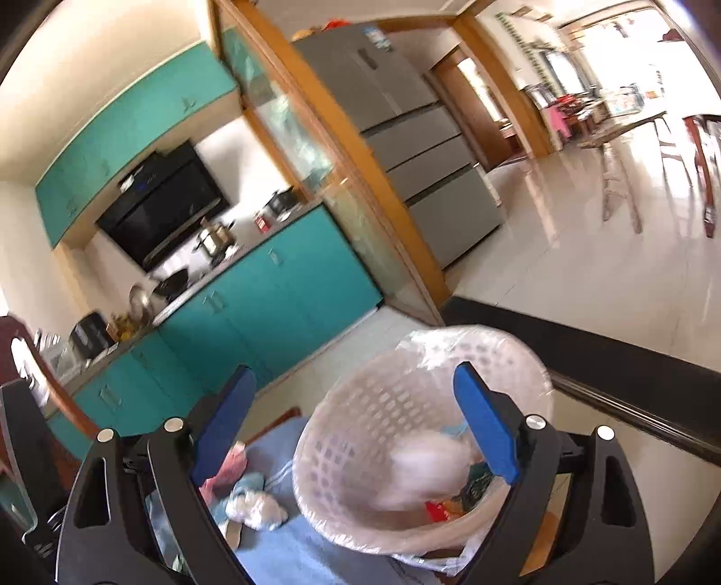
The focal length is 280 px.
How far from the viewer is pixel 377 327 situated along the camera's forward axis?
62.16 inches

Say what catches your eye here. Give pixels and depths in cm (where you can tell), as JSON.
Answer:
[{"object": "white wad", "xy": [259, 511], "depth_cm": 22.6}, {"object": "grey fridge", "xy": [419, 149], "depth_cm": 149.4}, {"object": "white crumpled bag", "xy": [419, 468]}]

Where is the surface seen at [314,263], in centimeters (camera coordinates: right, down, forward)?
(-24.5, -16.0, 158.8)

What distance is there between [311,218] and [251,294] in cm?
55.3

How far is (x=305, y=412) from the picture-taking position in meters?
1.215

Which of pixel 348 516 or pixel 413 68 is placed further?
pixel 413 68

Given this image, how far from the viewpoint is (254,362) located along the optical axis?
1.552 metres

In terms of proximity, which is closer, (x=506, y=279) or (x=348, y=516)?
(x=348, y=516)

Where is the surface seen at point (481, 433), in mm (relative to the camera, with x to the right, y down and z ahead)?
(44, 50, 82)

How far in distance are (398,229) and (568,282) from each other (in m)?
0.813

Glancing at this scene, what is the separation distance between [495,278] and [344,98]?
1.307 m

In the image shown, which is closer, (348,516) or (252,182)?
(348,516)

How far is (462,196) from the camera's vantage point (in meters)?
1.617

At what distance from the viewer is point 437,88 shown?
10.527 feet

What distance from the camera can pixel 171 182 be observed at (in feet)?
4.693

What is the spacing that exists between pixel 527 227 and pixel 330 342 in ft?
4.812

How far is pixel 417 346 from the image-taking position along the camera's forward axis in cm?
35.7

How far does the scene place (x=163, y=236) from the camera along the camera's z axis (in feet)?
5.283
